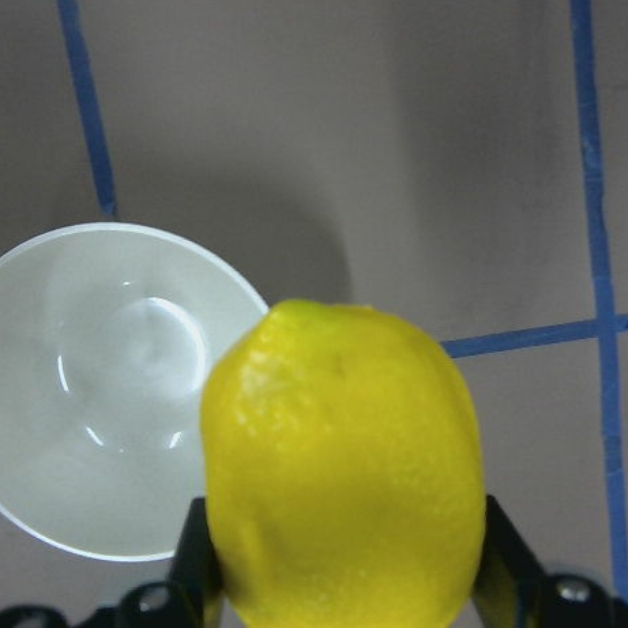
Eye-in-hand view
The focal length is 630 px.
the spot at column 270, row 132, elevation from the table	0.0 cm.
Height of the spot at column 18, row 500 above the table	6.6 cm.
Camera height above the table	32.4 cm.
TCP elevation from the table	17.9 cm.
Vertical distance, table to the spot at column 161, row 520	5.0 cm.
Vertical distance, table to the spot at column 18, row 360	3.5 cm.
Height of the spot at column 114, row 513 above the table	4.9 cm.
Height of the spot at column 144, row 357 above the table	0.0 cm.
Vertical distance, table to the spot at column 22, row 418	3.9 cm.
